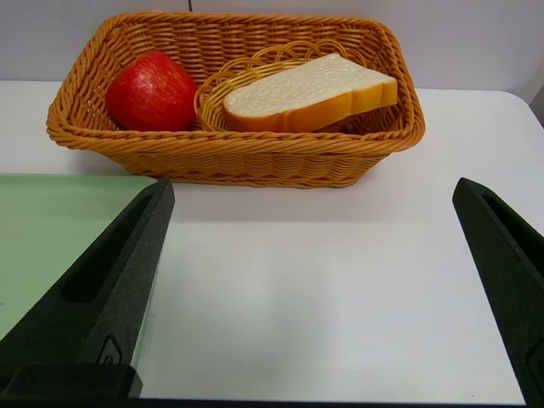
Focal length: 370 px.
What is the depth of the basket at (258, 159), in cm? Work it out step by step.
Actual size ≈ 29.4 cm
Edge pixels: (57, 94), (419, 105)
Size in pixels = √((419 − 57)² + (105 − 94)²) = 362 px
Distance = focal length × actual size ÷ size in pixels = 370 × 29.4 ÷ 362 = 30.0 cm
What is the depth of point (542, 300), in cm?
7.9
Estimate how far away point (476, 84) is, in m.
0.471
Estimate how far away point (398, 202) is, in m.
0.359
